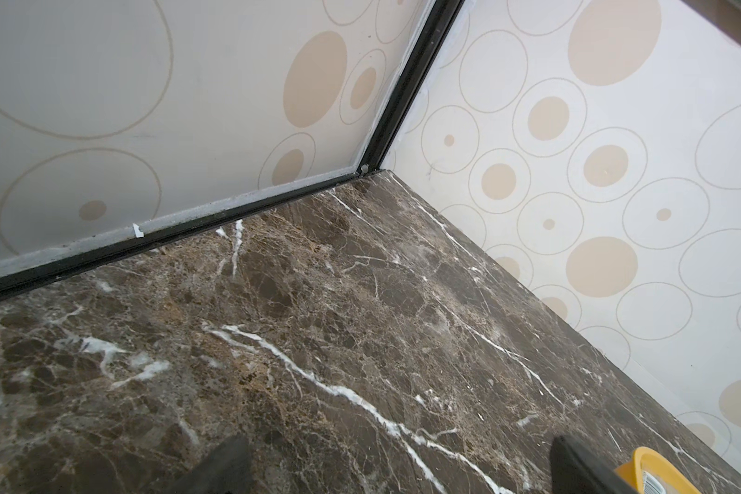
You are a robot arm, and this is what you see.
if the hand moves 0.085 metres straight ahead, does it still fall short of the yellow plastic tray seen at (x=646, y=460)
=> yes
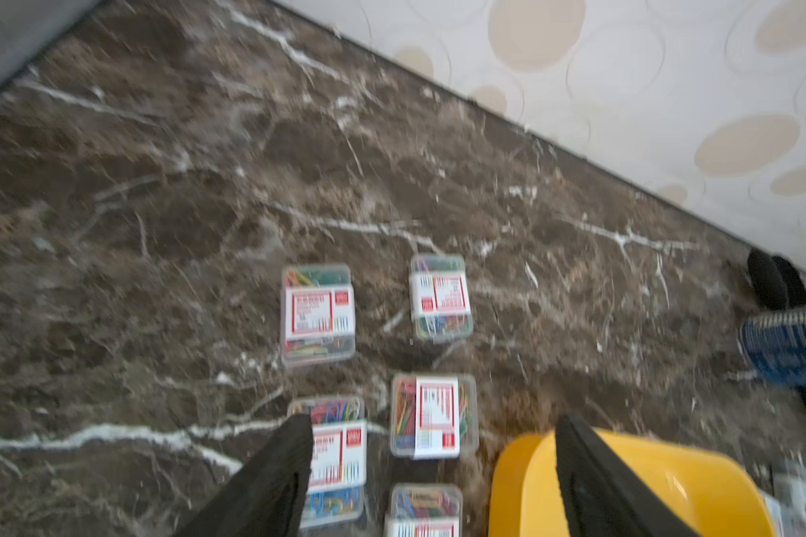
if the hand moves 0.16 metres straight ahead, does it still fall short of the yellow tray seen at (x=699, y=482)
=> no
